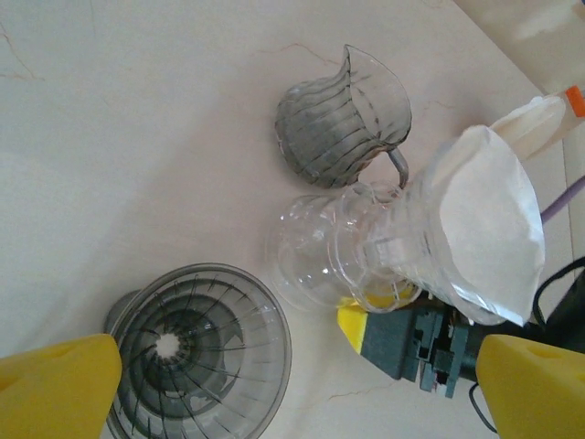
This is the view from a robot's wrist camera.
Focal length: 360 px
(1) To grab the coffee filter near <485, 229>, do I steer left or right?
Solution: right
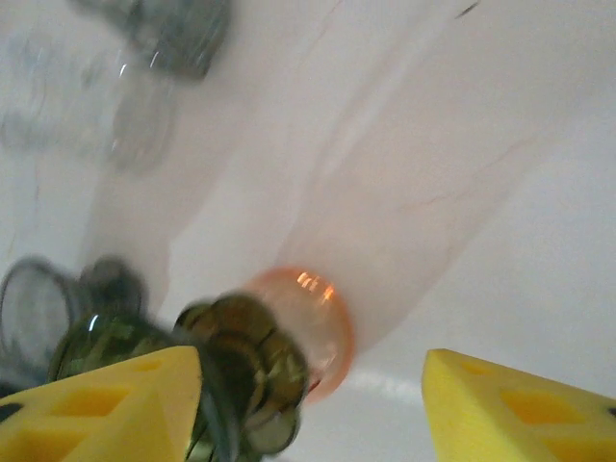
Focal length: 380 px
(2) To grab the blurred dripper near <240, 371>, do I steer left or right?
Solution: left
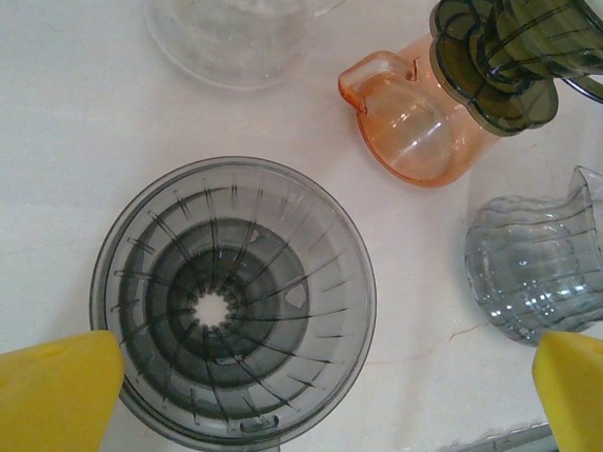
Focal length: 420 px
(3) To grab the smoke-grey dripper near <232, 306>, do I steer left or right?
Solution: left
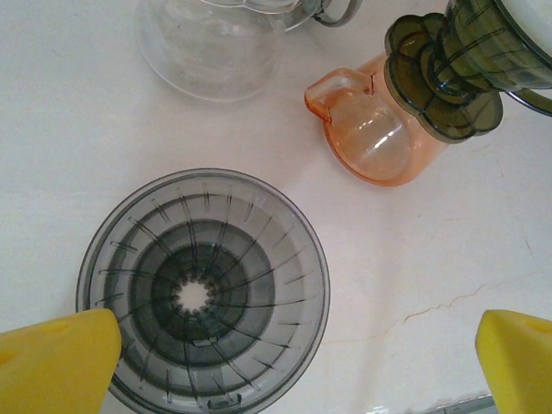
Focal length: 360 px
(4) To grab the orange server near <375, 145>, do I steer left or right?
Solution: right
